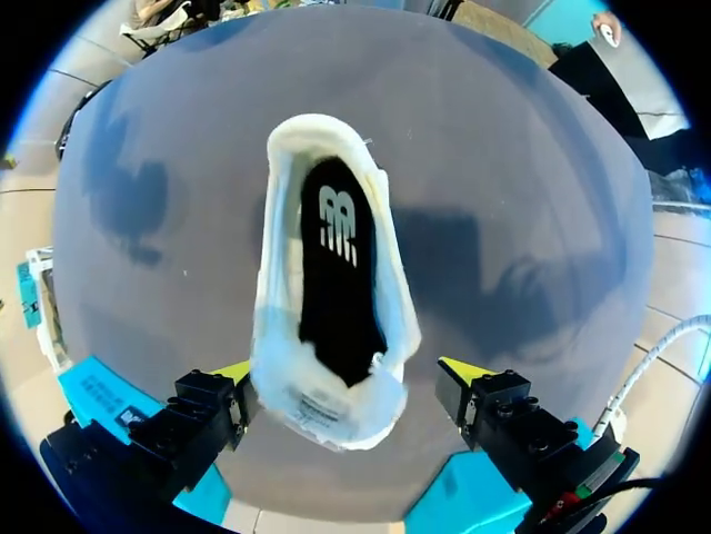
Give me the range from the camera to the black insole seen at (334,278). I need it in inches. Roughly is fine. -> Approx. 7in
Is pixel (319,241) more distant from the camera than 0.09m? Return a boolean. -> True
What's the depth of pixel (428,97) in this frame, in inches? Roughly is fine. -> Approx. 7in
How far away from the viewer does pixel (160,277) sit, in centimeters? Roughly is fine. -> Approx. 22cm
